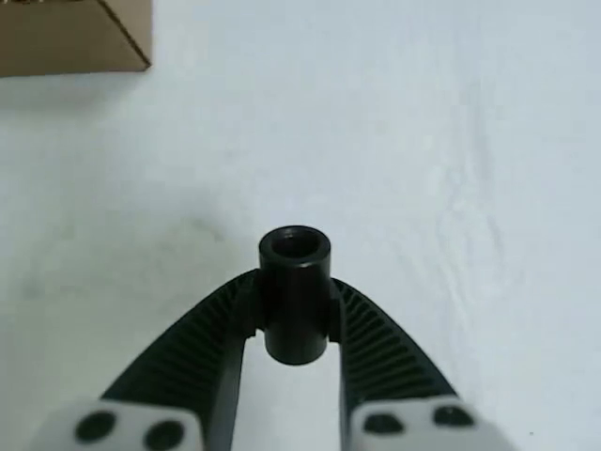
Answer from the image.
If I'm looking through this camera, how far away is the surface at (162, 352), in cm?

9.5 cm

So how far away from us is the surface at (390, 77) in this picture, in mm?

203 mm

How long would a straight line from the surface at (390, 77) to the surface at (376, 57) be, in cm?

1.2 cm

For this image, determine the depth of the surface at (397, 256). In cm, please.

19.0 cm

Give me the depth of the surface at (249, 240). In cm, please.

19.1 cm

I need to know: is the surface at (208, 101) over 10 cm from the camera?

yes

